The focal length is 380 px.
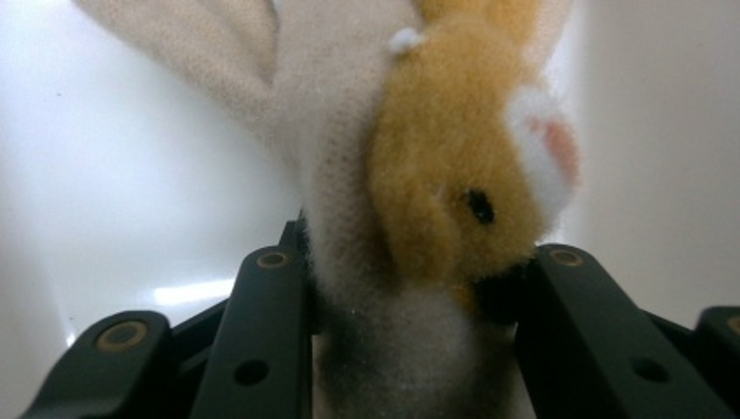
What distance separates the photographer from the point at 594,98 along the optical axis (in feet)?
0.45

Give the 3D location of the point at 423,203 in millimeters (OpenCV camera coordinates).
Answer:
(9, -1, 67)

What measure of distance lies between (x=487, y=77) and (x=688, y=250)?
150 millimetres

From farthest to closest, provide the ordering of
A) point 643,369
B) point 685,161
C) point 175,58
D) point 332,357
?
1. point 685,161
2. point 175,58
3. point 332,357
4. point 643,369

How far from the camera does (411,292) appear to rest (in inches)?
2.81

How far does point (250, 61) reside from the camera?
3.85 inches

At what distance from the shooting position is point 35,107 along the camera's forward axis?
0.349 feet

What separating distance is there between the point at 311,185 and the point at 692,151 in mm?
160

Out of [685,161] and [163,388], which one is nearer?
[163,388]

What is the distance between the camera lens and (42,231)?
0.368 feet

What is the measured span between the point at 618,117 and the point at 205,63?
14.3 centimetres

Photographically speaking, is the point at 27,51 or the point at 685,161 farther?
the point at 685,161

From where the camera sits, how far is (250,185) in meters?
0.12

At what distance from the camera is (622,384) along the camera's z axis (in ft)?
0.16

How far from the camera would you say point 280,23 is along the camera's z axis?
98 millimetres

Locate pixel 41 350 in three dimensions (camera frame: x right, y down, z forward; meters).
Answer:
(-0.103, 0.044, 0.117)

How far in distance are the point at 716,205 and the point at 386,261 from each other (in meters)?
0.17

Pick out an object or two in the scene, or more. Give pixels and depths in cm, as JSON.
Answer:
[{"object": "soft toy bunny", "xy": [437, 175], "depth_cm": 6.8}]
